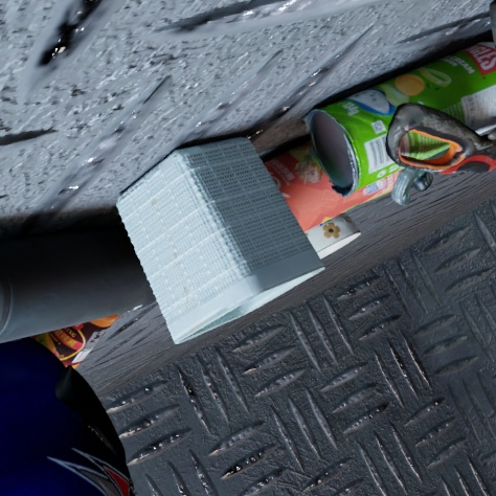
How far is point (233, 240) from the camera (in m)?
0.616
